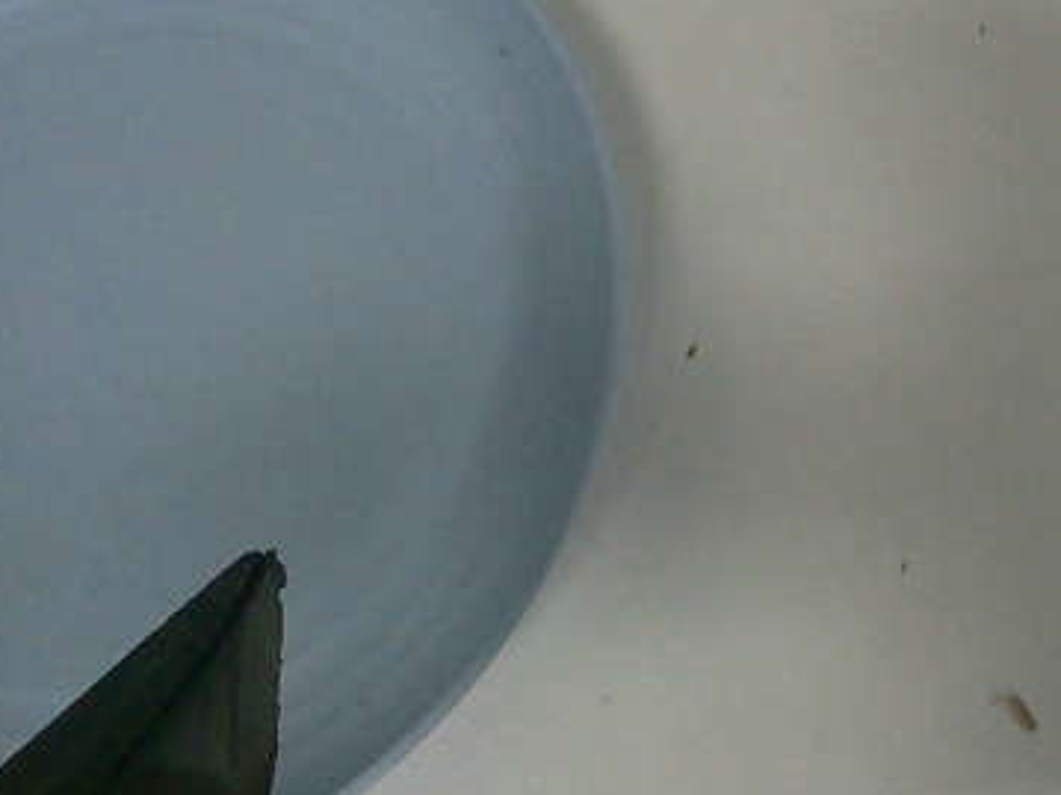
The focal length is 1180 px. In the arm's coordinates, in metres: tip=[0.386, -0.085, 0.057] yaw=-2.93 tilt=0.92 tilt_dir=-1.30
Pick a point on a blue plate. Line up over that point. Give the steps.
Blue plate: pixel (140, 199)
Spot straight below the gripper: (702, 686)
Offset right in the image ≈ -0.123 m
Offset up in the image ≈ 0.099 m
Image right, in the arm's axes = (cos(yaw), sin(yaw)) = (cos(-2.93), sin(-2.93)) = (-0.978, -0.210)
Image up, in the arm's axes = (-sin(yaw), cos(yaw)) = (0.210, -0.978)
Move = offset right * image right + offset up * image up = -0.123 * (-0.978, -0.210) + 0.099 * (0.210, -0.978) = (0.141, -0.071) m
Goal = tip + move = (0.386, -0.085) + (0.141, -0.071) = (0.527, -0.156) m
Distance to move = sqrt(0.141^2 + (-0.071)^2) = 0.158 m
Lined up before the move (within 0.02 m)? 0.158 >= 0.02, so no
